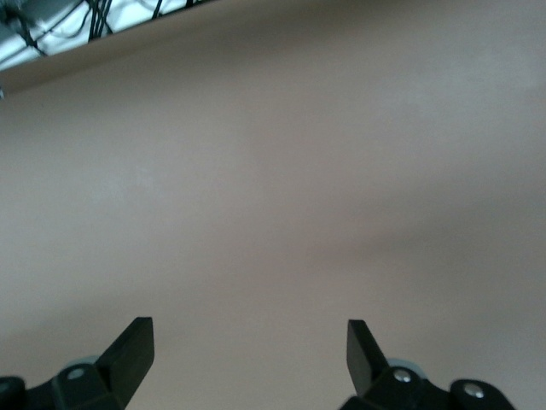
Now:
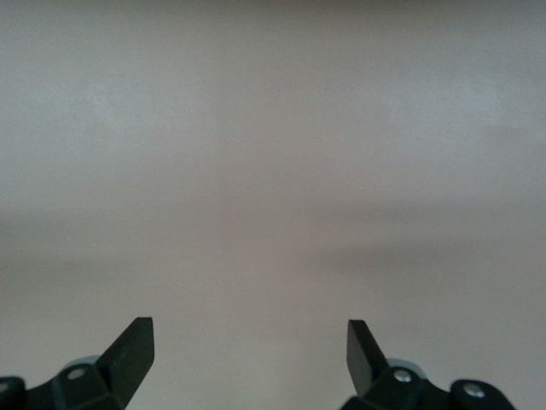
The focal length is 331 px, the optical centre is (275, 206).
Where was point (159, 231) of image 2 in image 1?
[231, 286]
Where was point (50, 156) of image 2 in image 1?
[118, 243]
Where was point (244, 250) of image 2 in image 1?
[316, 283]
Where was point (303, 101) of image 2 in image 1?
[332, 124]
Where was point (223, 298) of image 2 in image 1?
[308, 336]
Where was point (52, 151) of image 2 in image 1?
[118, 238]
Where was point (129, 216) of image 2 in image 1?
[199, 279]
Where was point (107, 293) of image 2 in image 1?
[197, 358]
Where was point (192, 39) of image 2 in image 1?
[215, 102]
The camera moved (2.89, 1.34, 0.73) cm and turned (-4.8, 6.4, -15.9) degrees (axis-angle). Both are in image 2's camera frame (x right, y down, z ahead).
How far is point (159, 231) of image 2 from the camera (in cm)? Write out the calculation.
Match in image 1: (231, 286)
Lens distortion: small
With the camera's turn undone = (231, 286) rotated by (4.8, -6.4, 15.9) degrees = (177, 239)
Shift in x = 177 - 159 = 18 px
Pixels from centre = 177 - 275 = -98 px
Depth = (focal length * move right - pixels from centre * move ahead) / shift = (331 * 2.89 - (-98) * 0.73) / 18 = (956.59 - (-71.54)) / 18 = 1028.13 / 18 = 57.1 cm
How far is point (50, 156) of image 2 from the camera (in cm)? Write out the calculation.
Match in image 1: (118, 243)
Lens distortion: small
With the camera's turn undone = (118, 243) rotated by (4.8, -6.4, 15.9) degrees = (70, 164)
Shift in x = 70 - 50 = 20 px
Pixels from centre = 70 - 275 = -205 px
Depth = (focal length * move right - pixels from centre * move ahead) / shift = (331 * 2.89 - (-205) * 0.73) / 20 = (956.59 - (-149.65)) / 20 = 1106.24 / 20 = 55.3 cm
